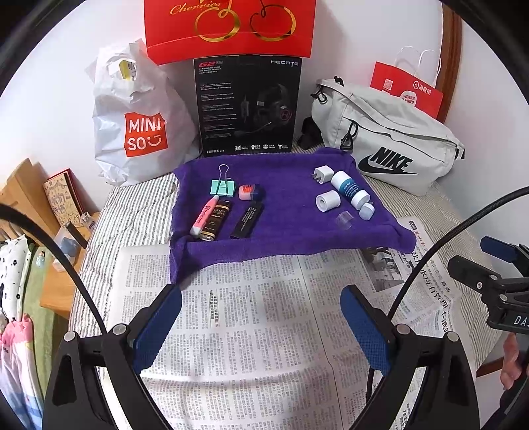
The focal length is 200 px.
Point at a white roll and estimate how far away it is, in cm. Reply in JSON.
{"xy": [327, 201], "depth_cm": 31.2}
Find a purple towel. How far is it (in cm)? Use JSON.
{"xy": [287, 228], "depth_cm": 30.4}
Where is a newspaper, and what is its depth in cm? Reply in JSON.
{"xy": [248, 330], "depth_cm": 21.0}
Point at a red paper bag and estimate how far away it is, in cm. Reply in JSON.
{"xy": [406, 89], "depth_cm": 32.3}
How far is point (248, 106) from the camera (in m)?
0.361
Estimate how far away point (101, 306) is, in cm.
20.7
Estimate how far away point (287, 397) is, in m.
0.155
